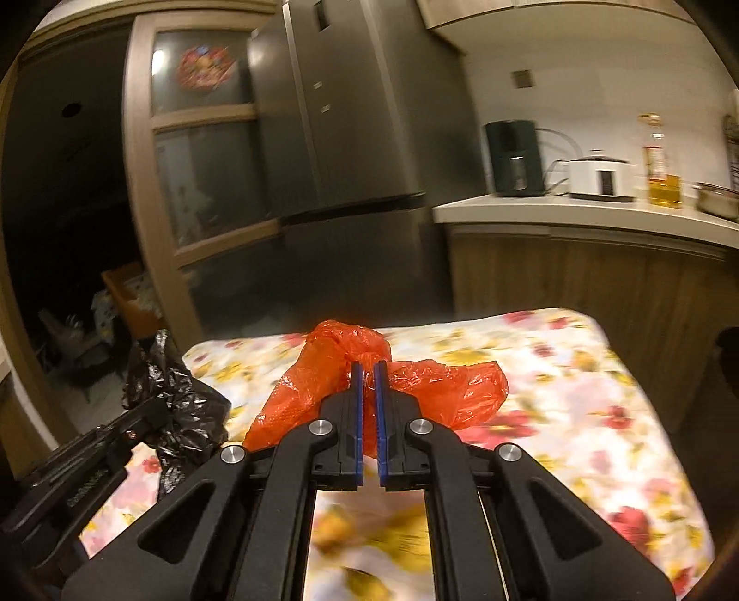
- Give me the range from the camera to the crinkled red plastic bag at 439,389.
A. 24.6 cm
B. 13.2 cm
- B
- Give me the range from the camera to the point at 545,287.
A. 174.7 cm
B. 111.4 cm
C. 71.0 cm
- C
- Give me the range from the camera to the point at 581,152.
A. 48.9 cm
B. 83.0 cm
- B
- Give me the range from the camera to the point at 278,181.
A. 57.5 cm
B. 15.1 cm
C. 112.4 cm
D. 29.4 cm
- C
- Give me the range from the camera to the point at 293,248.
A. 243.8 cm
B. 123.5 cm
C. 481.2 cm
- B
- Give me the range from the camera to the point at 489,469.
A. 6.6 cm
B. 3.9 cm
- A
